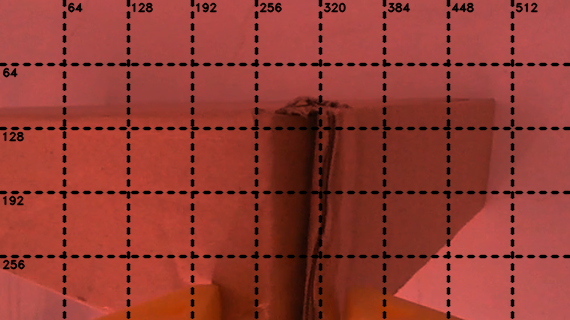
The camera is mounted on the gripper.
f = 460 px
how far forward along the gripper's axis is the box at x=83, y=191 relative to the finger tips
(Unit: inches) 1.1
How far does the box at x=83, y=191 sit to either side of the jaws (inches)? 2.0 left
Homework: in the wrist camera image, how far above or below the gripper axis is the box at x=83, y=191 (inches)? 0.4 up
